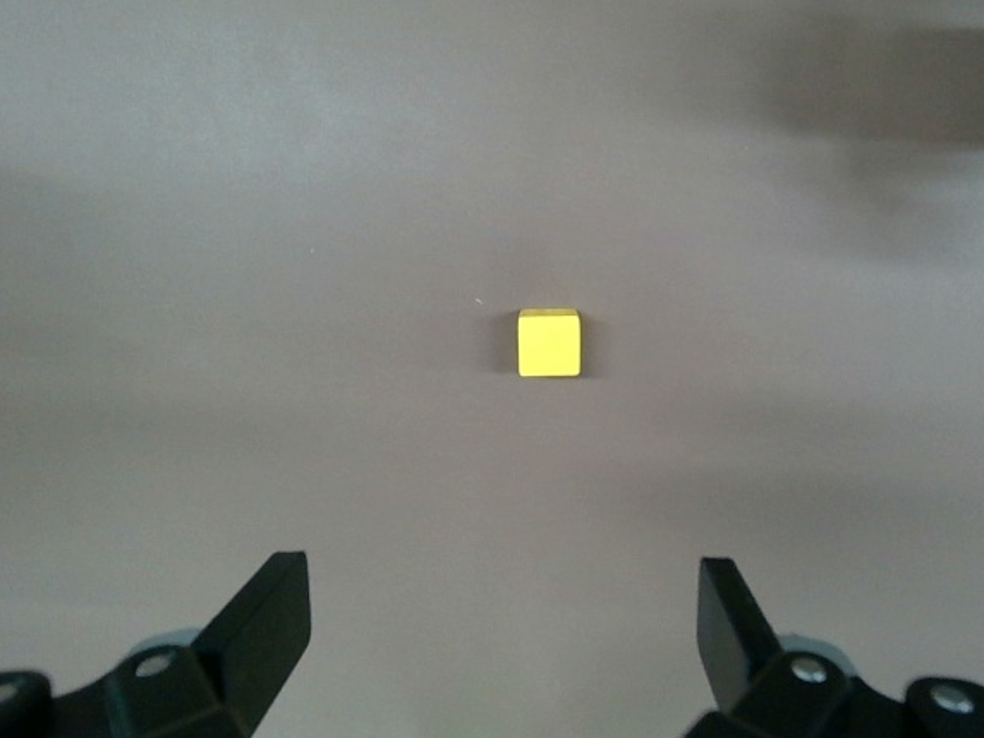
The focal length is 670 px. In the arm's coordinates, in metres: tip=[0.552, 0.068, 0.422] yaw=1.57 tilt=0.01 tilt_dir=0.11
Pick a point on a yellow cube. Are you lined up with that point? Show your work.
Yellow cube: at (546, 330)
Where the gripper would land: (535, 346)
Gap right in the picture ≈ 0.009 m
Gap up in the picture ≈ 0.013 m
Picture right, in the arm's axes = (cos(yaw), sin(yaw)) = (cos(1.57), sin(1.57)) = (0.001, 1.000)
Picture up, in the arm's axes = (-sin(yaw), cos(yaw)) = (-1.000, 0.001)
Move = gap right × picture right + gap up × picture up = 0.009 × (0.001, 1.000) + 0.013 × (-1.000, 0.001) = (-0.013, 0.009) m
New position = tip + move = (0.552, 0.068) + (-0.013, 0.009) = (0.539, 0.077) m
Distance to move = √((-0.013)² + 0.009²) = 0.016 m
Lined up (within 0.02 m)? 0.016 < 0.02, so yes
